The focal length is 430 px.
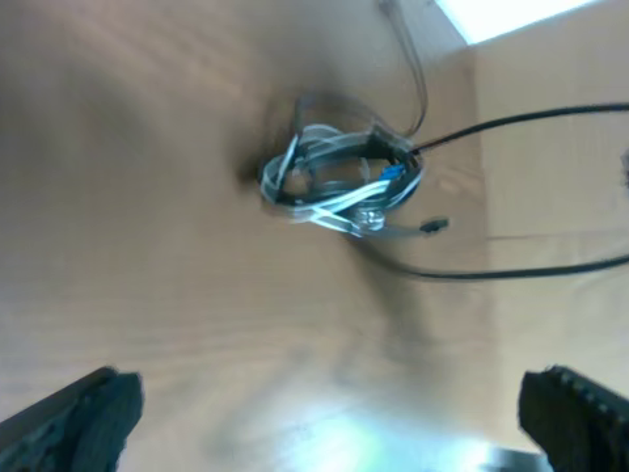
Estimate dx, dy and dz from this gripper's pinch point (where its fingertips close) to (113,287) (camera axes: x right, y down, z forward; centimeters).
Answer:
(-10.6, -0.7, 12.9)

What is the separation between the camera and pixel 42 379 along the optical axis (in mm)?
194

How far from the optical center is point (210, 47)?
29.3 cm

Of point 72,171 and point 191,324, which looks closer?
point 72,171

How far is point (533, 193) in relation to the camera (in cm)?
76.5

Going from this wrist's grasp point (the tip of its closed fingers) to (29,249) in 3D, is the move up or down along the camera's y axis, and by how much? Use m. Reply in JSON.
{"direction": "up", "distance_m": 0.028}

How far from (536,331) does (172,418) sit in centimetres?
69.1

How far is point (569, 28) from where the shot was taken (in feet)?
2.483

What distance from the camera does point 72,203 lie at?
0.210m

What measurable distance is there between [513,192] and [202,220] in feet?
2.225

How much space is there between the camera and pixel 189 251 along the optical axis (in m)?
0.267

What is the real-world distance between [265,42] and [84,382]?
319 mm

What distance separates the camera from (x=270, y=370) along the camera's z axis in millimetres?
322

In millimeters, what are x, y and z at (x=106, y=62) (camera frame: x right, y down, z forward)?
(-112, -94, 230)

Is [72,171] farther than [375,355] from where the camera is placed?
No

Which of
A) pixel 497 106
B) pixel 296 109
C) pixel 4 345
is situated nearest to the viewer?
pixel 4 345

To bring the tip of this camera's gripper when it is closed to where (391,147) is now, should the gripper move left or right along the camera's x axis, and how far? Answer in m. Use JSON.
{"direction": "right", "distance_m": 0.057}

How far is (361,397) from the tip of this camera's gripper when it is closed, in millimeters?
365

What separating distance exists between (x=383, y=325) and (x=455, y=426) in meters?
0.297

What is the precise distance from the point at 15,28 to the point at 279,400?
0.924 ft

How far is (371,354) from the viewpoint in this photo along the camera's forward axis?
1.500 ft

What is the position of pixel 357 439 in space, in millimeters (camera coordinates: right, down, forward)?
(42, 202, 418)

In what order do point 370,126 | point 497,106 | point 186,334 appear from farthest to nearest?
point 497,106 → point 370,126 → point 186,334

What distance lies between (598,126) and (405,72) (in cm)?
38.1

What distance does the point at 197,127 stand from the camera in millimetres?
279

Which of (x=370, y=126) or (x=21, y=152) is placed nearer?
(x=21, y=152)

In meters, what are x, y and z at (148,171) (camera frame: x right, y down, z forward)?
(-0.096, -0.038, 0.247)
